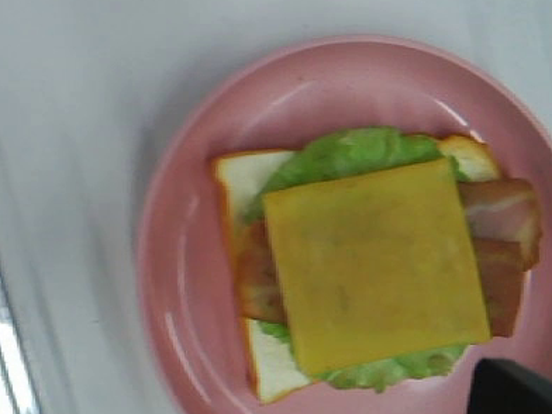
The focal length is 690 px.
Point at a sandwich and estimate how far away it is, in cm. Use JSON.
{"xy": [383, 245], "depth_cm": 29.3}
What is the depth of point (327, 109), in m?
0.323
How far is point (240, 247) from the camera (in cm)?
29.2
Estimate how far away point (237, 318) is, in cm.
31.2
